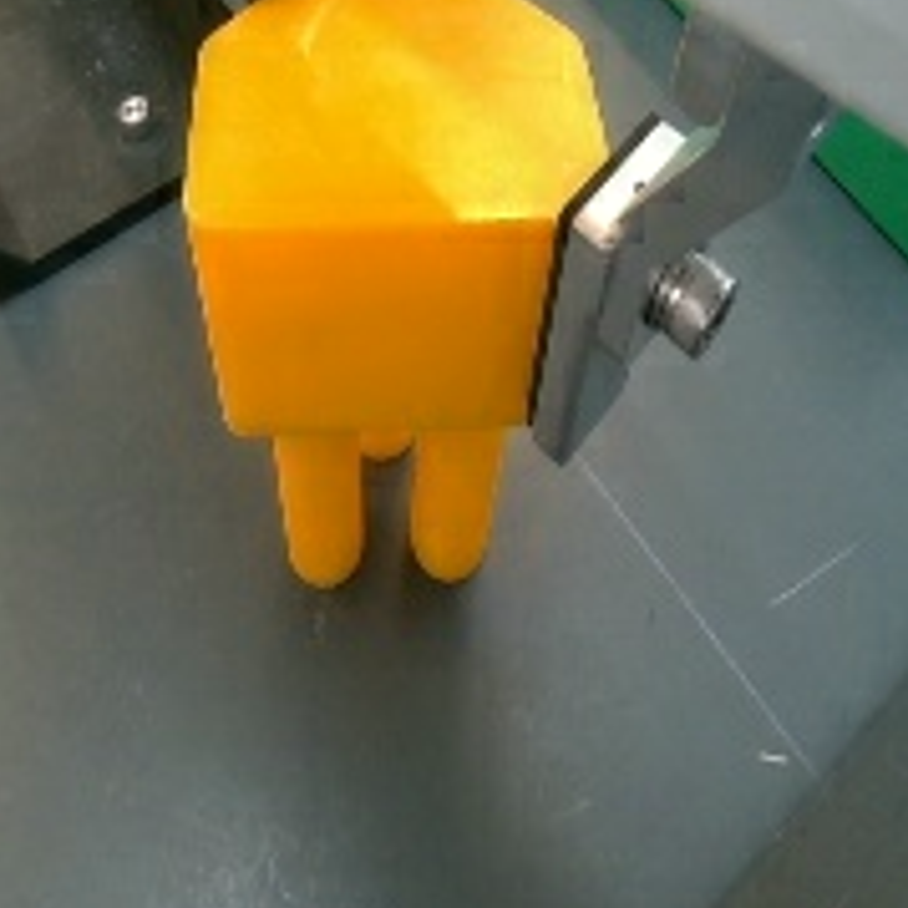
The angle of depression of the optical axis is 58 deg.
